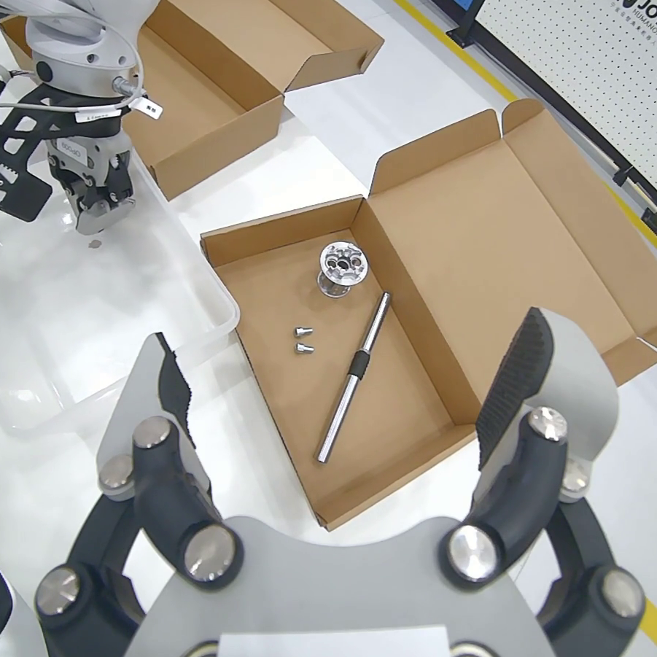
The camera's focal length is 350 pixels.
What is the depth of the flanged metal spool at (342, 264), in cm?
44.1
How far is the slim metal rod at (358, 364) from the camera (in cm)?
41.0
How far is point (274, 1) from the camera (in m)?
0.60
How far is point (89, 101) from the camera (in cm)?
27.3
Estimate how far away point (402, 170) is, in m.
0.44
